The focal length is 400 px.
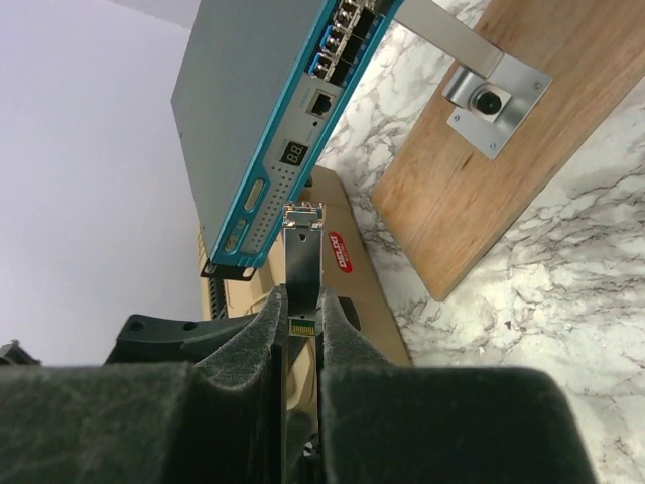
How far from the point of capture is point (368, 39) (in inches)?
8.66

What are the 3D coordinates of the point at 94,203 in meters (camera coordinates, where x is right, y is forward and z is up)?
(-0.424, 0.718, 0.076)

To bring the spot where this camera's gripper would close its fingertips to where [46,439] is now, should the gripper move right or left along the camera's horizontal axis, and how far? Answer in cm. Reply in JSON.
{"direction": "left", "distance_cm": 1.6}

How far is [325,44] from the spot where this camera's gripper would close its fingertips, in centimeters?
14.0

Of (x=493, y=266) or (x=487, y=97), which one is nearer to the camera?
(x=487, y=97)

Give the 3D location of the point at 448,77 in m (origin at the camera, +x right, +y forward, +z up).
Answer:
(0.165, 0.526, 0.225)

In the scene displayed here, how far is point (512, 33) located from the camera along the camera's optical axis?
449 mm

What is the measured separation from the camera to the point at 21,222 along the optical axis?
2.171 ft

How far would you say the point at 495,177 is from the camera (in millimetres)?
446

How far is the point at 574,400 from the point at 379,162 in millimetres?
431

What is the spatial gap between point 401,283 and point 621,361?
0.283 metres

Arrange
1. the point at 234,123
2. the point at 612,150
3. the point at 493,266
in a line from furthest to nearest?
the point at 493,266 > the point at 612,150 > the point at 234,123

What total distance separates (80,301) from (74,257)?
80mm

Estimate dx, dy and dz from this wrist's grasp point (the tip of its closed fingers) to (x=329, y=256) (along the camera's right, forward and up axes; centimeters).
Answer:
(1.1, 42.7, 0.2)

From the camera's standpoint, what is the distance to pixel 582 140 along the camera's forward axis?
0.376 m

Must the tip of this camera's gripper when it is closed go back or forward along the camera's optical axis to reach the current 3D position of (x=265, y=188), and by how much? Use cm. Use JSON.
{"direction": "forward", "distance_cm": 11.3}

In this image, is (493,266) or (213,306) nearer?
(493,266)

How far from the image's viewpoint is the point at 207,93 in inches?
13.95

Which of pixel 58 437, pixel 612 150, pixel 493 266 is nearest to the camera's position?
pixel 58 437

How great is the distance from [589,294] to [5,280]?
82.6cm

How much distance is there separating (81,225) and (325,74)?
2.164ft

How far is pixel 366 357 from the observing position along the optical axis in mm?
83

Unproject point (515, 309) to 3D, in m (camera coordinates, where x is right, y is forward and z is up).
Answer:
(0.202, 0.418, -0.068)

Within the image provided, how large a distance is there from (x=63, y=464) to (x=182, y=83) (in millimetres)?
479

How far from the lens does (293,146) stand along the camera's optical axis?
0.829ft

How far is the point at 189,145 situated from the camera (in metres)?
0.379

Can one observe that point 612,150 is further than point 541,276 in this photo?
No
